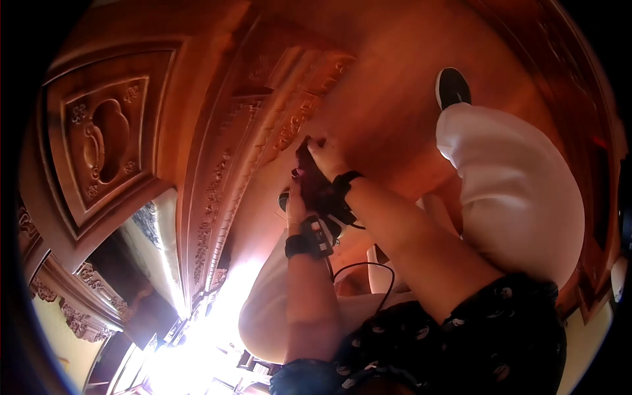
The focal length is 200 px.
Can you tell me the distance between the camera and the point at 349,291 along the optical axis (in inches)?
28.21

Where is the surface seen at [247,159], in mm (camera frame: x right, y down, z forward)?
(-154, -89, 367)

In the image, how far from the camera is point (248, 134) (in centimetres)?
31.6

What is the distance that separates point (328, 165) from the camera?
366 millimetres

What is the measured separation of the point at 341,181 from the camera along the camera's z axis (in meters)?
0.339

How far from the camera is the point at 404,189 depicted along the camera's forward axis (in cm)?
53.3

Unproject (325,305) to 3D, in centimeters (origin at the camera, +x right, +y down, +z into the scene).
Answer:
(-0.2, 16.0, 29.5)

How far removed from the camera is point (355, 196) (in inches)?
12.62

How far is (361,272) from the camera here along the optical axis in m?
0.810

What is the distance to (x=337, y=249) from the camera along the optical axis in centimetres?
72.3

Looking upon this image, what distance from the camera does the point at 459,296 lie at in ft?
0.427

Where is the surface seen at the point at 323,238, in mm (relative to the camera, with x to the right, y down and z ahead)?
(-6, 54, 330)
